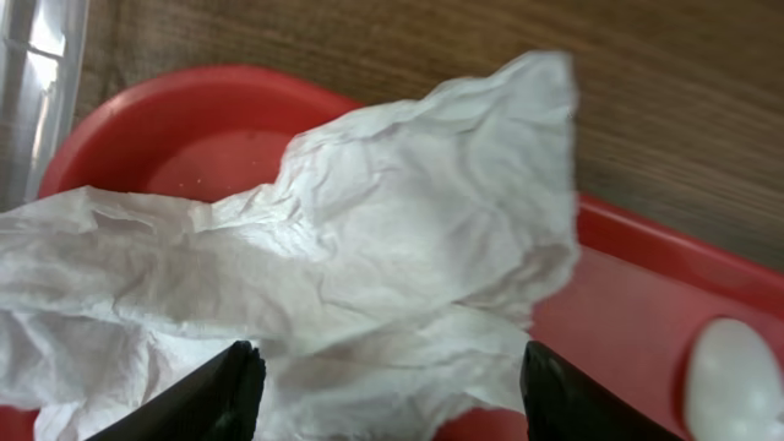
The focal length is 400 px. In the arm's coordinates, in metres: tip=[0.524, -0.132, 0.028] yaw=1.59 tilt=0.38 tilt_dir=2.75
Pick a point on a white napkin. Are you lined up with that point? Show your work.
White napkin: pixel (374, 265)
Spot straight below the gripper: (377, 326)
Gap right in the picture ≈ -0.001 m
Gap up in the picture ≈ 0.018 m
Picture right, in the arm's axes = (cos(yaw), sin(yaw)) = (cos(1.59), sin(1.59)) = (-0.019, 1.000)
Picture up, in the arm's axes = (-sin(yaw), cos(yaw)) = (-1.000, -0.019)
Move = gap right * picture right + gap up * picture up = -0.001 * (-0.019, 1.000) + 0.018 * (-1.000, -0.019) = (-0.018, -0.001) m
Goal = tip + move = (0.524, -0.132) + (-0.018, -0.001) = (0.506, -0.133) m
Distance to move = sqrt((-0.018)^2 + (-0.001)^2) = 0.018 m
Lined up (within 0.02 m)? 0.018 < 0.02, so yes
